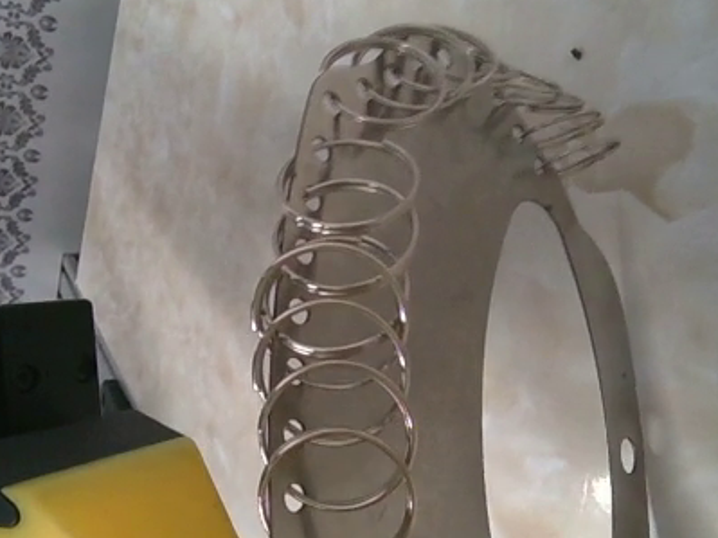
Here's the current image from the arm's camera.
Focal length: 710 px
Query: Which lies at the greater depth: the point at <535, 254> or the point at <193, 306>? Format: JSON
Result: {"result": "point at <193, 306>"}
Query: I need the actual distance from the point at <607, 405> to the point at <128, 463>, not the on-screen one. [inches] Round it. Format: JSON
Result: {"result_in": 5}
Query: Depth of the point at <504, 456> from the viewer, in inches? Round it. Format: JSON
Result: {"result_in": 9}
